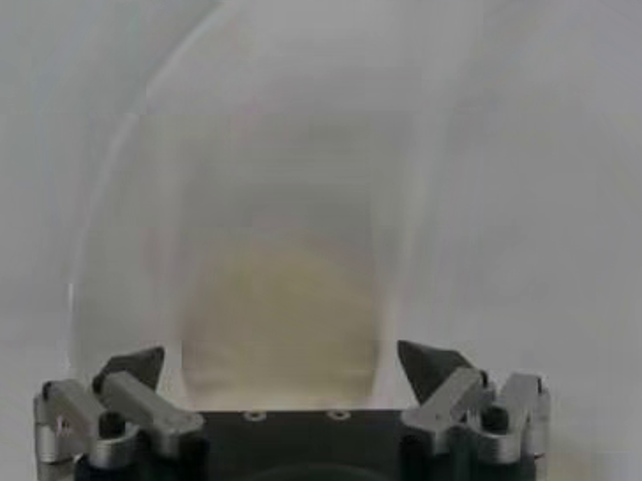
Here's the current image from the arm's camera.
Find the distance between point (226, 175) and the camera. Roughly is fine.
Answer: ~0.22 metres.
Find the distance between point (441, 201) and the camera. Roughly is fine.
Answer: ~0.24 metres.
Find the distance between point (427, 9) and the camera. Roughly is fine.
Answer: ~0.22 metres.
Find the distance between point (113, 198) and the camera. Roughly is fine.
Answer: ~0.21 metres.
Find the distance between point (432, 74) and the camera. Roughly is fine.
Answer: ~0.22 metres.
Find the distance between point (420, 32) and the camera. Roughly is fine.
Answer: ~0.22 metres.
